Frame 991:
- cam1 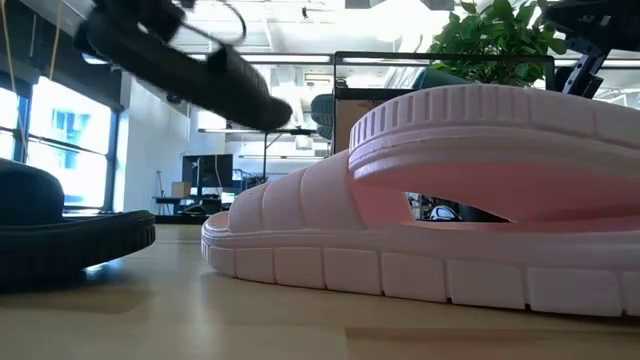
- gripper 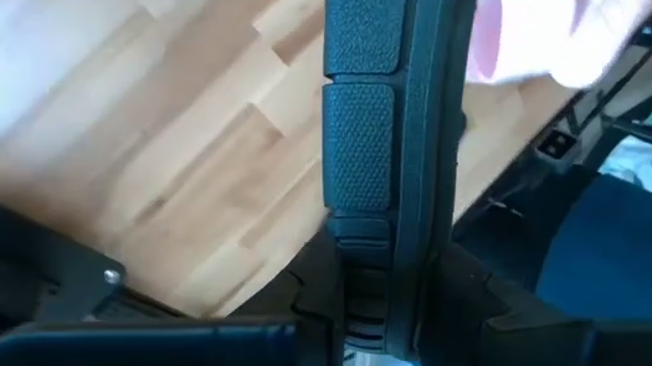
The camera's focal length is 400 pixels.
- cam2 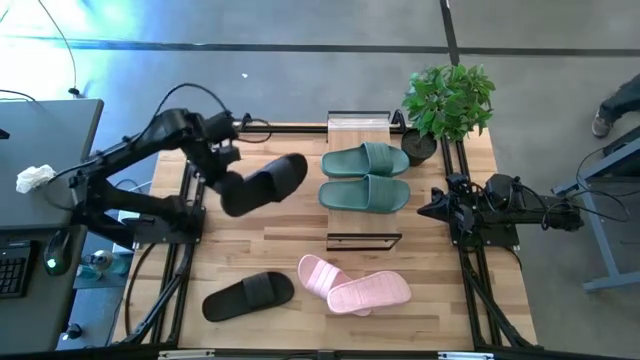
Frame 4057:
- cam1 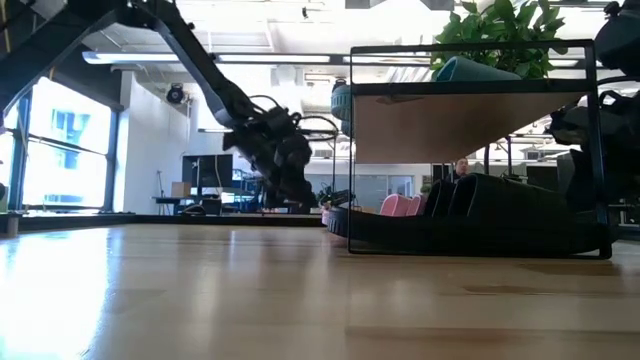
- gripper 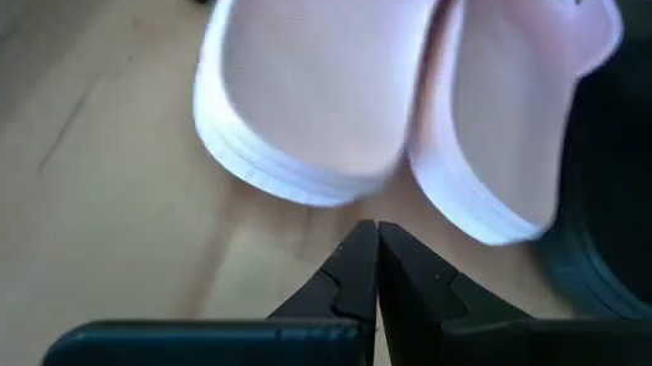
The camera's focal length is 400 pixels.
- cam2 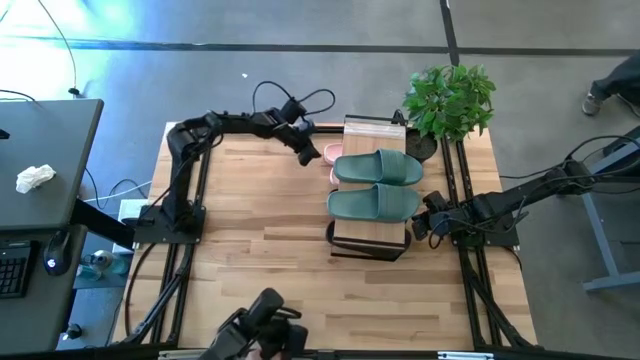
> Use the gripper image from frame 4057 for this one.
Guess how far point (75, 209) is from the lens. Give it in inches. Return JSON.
{"result_in": 4.7}
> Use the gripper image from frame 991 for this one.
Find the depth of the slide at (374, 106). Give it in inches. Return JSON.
{"result_in": 3.0}
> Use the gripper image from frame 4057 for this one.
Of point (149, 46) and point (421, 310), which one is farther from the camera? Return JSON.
{"result": "point (149, 46)"}
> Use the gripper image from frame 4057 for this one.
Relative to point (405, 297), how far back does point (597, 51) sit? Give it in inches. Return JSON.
{"result_in": 5.3}
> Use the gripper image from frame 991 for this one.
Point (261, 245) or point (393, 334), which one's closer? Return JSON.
{"result": "point (393, 334)"}
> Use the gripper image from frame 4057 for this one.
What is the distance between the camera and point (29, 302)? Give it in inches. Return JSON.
{"result_in": 4.3}
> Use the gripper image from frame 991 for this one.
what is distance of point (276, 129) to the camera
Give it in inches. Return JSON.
{"result_in": 13.6}
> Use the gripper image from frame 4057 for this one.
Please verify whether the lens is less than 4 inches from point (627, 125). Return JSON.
{"result": false}
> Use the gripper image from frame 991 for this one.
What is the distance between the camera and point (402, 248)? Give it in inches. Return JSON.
{"result_in": 3.2}
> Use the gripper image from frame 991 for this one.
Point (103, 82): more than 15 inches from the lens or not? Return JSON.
{"result": false}
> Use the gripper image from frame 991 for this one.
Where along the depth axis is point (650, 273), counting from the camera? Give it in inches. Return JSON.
{"result_in": 22.2}
